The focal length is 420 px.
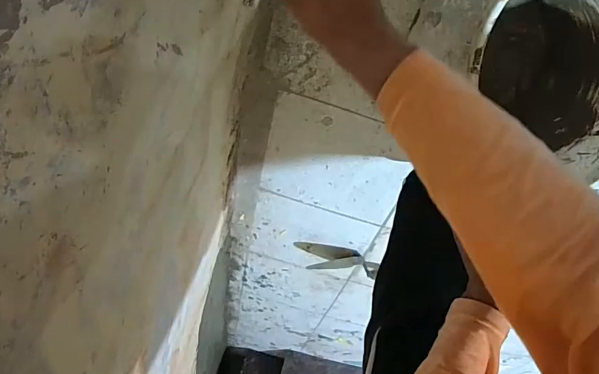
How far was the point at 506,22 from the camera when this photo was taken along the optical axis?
50.1cm

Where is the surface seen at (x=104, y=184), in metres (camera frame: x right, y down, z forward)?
(-0.140, 0.002, 0.277)

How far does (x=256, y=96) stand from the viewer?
754 mm

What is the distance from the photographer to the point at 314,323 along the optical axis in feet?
4.974

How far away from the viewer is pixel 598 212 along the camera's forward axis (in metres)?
0.192

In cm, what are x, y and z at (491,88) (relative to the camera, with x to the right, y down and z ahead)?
(27.6, -14.0, 55.2)

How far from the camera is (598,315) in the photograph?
0.603 feet

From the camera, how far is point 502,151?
210 millimetres

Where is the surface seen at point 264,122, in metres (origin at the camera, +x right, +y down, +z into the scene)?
(-0.068, -0.121, 0.798)

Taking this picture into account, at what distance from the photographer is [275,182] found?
0.937m

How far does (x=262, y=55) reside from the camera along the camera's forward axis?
2.234 ft

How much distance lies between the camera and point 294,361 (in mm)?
1851
